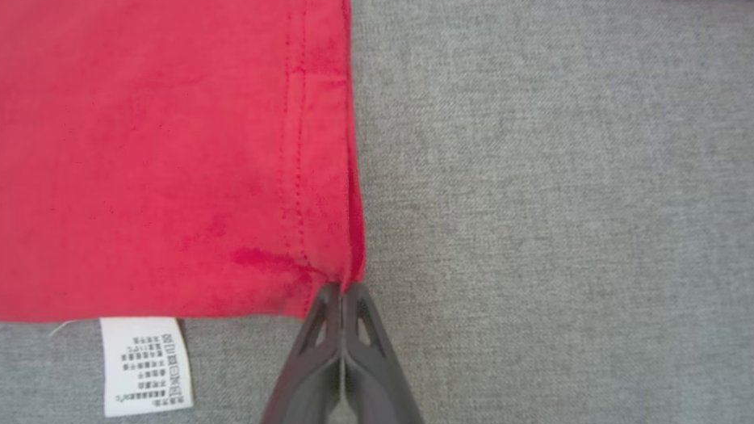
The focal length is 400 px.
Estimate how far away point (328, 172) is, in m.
0.103
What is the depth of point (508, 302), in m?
0.108
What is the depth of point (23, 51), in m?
0.125
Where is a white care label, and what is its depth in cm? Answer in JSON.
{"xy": [142, 340], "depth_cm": 11.1}
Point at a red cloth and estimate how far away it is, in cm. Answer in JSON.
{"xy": [99, 157], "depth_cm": 11.7}
